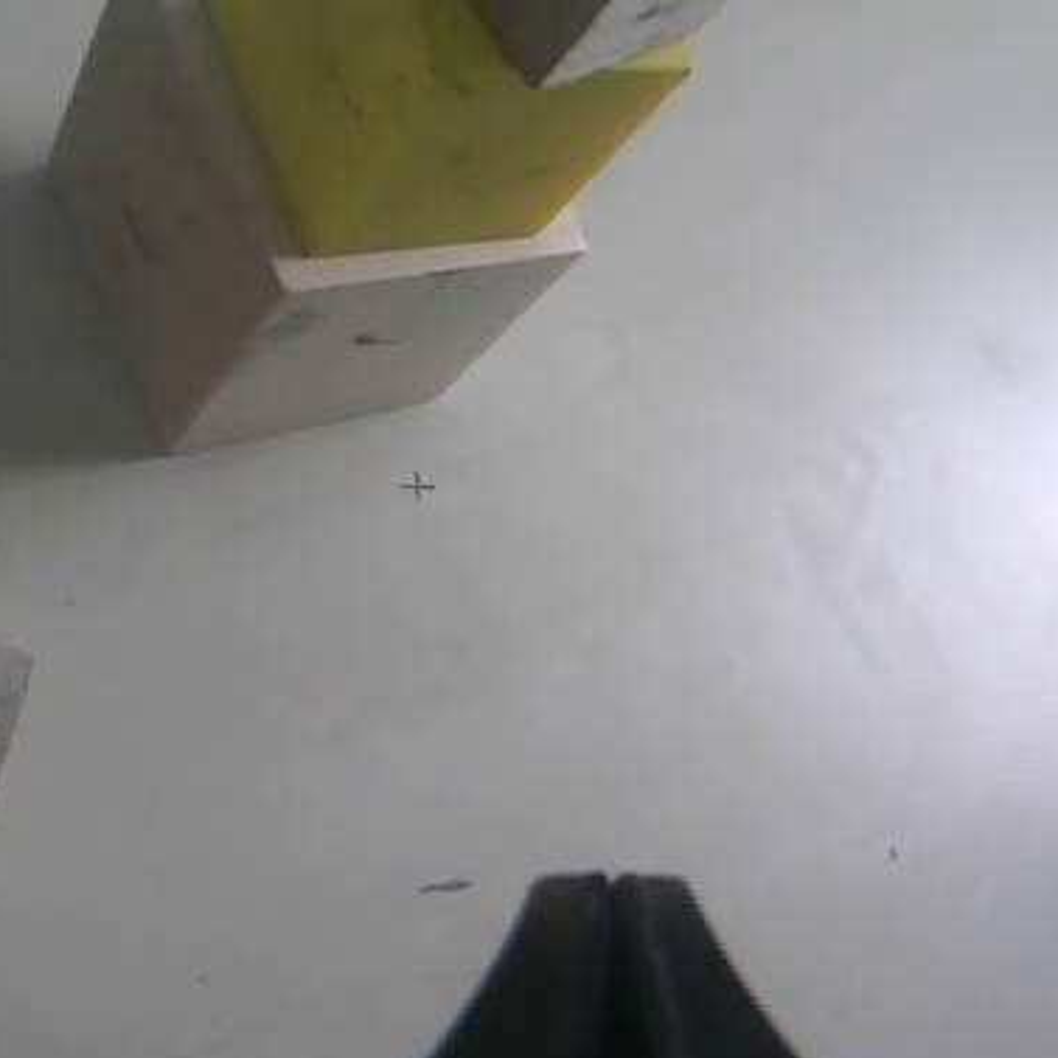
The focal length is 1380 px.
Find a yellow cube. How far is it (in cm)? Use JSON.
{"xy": [405, 138], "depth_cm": 24.5}
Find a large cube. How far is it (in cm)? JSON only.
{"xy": [256, 338], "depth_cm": 28.6}
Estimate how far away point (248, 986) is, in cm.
30.1
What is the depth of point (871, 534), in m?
0.455
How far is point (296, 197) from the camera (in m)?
0.271
